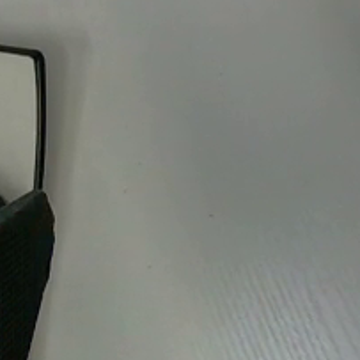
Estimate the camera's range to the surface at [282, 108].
Close to 0.28 m.
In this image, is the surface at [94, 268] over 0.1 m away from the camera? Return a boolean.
true
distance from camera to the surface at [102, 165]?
Close to 0.32 m.
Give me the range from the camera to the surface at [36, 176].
Its depth is about 0.32 m.
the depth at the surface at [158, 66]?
Estimated at 0.31 m.
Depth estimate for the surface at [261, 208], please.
Somewhere near 0.29 m.
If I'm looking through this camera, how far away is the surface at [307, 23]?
It's roughly 0.28 m from the lens.
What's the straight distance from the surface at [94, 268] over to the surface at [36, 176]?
I get 0.05 m.
